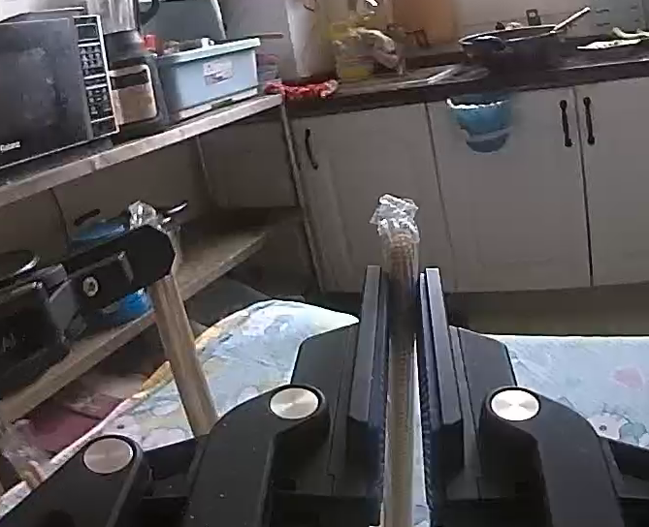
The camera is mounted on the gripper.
The real-world distance between the spot at pixel <591, 32> and the spot at pixel <520, 359> is approximately 159.5 cm.
From where the picture was taken, the spot at pixel <520, 359> is about 56.6 cm away.
The spot at pixel <610, 400> and the spot at pixel <121, 316> differ in depth, and the closer of them is the spot at pixel <610, 400>.
The camera is separated from the spot at pixel <591, 32> by 172.4 cm.
Looking through the camera, the spot at pixel <517, 462> is about 7.5 cm away.
The spot at pixel <646, 116> has a depth from the camera of 132.6 cm.
